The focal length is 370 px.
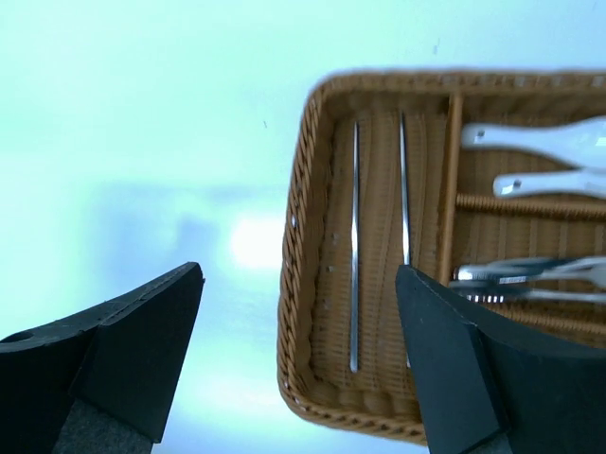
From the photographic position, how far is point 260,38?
1.317 ft

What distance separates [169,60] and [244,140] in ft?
0.452

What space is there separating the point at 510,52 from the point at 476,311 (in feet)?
1.136

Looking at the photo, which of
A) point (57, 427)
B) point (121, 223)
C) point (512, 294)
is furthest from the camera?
point (121, 223)

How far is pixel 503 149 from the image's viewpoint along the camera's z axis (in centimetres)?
33.5

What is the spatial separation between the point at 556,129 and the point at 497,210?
0.288ft

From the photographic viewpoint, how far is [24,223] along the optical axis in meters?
0.441

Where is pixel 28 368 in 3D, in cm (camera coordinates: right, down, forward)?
(-4.7, 2.4, 6.1)

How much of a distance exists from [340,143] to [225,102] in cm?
13.8

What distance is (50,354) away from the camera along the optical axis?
0.216ft

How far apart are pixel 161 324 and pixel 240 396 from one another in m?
0.294

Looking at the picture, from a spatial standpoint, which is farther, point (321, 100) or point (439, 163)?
point (439, 163)

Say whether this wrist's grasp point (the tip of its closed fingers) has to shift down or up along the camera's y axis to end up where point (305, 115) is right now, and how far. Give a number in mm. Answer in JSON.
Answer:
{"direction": "up", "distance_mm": 112}

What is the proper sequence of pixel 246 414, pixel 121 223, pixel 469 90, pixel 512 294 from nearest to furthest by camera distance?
1. pixel 469 90
2. pixel 512 294
3. pixel 246 414
4. pixel 121 223

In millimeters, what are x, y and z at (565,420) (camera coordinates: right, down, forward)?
(37, 29, 54)

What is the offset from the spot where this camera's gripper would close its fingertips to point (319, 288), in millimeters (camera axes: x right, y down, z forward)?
(14, 42, 206)

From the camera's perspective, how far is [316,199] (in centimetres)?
33.3

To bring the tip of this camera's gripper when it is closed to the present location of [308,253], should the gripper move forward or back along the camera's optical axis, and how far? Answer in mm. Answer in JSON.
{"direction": "forward", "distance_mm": 178}

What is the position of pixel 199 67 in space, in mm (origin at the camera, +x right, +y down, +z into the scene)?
(-125, -176, 413)

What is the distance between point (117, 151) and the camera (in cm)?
42.4

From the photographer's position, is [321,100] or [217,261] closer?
[321,100]

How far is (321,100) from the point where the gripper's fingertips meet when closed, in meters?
0.207

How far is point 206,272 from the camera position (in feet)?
1.274

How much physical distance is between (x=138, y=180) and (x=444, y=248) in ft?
1.084

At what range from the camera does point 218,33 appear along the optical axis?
0.413m

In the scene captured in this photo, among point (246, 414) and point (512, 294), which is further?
point (246, 414)

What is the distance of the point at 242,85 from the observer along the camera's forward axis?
1.314 feet
